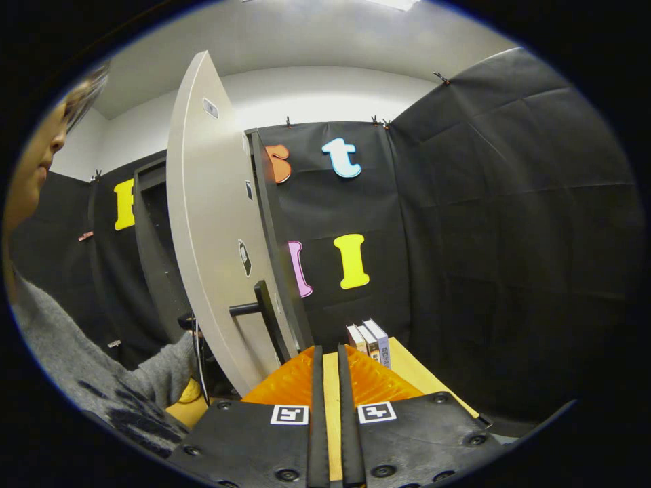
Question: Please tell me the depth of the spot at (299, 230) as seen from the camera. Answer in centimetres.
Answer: About 101.4 cm from the camera.

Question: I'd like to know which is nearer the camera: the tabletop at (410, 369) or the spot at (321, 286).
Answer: The tabletop at (410, 369) is closest.

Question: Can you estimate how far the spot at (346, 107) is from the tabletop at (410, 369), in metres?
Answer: About 1.582 m, straight-line.

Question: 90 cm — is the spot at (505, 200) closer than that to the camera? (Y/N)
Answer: Y

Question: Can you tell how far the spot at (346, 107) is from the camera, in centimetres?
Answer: Somewhere near 111.0 cm.

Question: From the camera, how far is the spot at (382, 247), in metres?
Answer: Close to 1.086 m.

